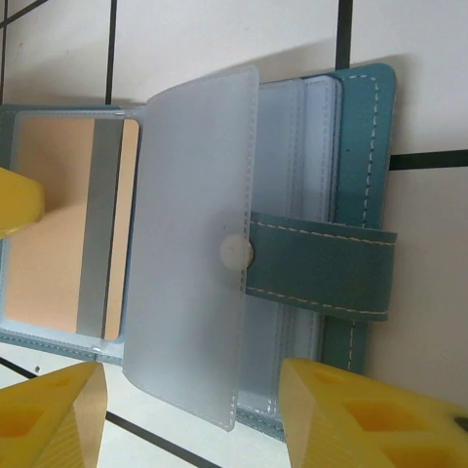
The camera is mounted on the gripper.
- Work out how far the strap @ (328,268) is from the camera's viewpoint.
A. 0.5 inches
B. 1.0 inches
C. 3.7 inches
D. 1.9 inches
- C.
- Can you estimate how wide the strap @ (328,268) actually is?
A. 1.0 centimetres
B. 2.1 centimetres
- B.
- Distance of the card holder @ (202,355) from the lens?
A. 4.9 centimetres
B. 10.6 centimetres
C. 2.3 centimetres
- B.
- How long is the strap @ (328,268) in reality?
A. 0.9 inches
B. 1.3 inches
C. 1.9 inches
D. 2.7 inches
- B.
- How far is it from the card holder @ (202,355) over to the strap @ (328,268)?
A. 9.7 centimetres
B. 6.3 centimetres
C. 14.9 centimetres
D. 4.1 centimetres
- D.
